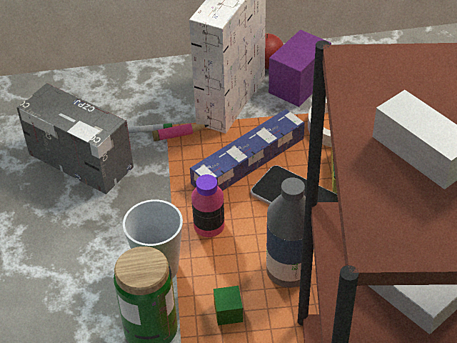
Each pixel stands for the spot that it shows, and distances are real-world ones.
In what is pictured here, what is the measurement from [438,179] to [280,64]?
762 millimetres

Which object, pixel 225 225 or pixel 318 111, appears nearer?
pixel 318 111

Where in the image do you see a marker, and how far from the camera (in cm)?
[176, 131], 140.7 cm

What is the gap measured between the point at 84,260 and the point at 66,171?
0.18 metres

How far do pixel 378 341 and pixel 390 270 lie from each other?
24.5cm

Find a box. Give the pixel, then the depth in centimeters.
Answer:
[293,68], 141.3 centimeters

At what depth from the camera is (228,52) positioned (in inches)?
51.96

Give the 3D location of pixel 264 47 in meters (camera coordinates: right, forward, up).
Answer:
(0.062, 1.468, 0.212)

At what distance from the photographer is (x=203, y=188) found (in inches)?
47.70

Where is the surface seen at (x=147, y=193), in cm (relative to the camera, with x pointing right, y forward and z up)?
(-12.6, 133.6, -3.4)

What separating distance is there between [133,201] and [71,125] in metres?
0.15

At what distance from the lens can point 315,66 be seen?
0.84 m

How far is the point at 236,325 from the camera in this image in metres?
1.17

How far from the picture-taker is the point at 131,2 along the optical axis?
165.7 centimetres

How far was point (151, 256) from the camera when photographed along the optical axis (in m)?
1.07

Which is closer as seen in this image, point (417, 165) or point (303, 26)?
point (417, 165)

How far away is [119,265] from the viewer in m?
1.06

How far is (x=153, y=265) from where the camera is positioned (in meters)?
1.06
